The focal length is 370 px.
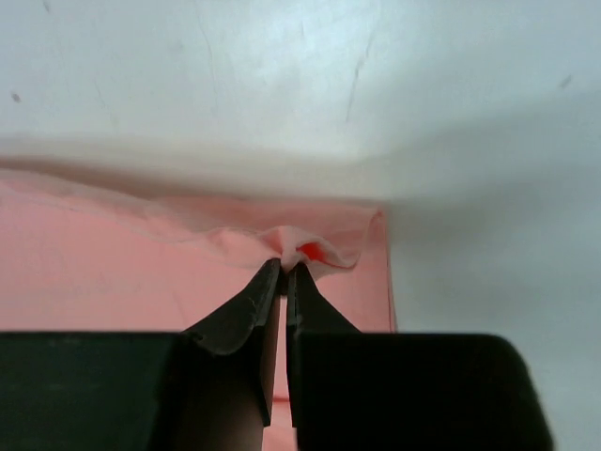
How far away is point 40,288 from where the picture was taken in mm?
339

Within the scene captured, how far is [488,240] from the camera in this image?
0.216 m

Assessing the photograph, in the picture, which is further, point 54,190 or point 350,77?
point 54,190

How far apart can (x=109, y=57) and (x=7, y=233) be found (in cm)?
19.1

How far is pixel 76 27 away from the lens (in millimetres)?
245

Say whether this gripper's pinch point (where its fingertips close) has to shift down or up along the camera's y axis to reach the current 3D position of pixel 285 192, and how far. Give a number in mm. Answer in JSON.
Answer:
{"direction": "up", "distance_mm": 42}

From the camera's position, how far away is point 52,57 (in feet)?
0.846

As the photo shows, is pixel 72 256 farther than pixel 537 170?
Yes

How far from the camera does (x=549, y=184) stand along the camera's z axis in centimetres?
19.7

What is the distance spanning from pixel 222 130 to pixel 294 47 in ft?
0.226

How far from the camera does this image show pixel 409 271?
23.6 centimetres

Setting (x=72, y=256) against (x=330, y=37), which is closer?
(x=330, y=37)

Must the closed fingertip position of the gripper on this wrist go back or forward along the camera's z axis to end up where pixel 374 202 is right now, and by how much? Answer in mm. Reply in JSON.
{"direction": "forward", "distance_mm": 78}

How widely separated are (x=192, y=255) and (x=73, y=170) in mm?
117

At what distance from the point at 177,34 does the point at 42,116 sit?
0.136 m

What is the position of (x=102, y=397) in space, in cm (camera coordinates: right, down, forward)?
(-1.7, 1.4, 3.1)

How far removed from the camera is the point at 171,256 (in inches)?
11.22

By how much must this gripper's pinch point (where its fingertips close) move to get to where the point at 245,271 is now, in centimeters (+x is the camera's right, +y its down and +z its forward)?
(-3.4, 1.3, 11.9)

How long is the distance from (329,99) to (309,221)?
0.247ft

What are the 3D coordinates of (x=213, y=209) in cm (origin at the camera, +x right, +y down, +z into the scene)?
(-6.1, -1.5, 25.8)

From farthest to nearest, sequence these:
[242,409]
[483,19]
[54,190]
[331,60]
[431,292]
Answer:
[54,190]
[431,292]
[331,60]
[483,19]
[242,409]

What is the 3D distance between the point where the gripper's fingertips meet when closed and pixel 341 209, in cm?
9.5

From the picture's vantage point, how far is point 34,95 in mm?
273

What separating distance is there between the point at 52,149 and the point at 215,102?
152 mm

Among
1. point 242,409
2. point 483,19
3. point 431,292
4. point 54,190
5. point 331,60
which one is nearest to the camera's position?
point 242,409

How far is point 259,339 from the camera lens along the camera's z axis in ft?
0.278

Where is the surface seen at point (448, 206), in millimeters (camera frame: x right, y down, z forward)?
(87, -15, 215)
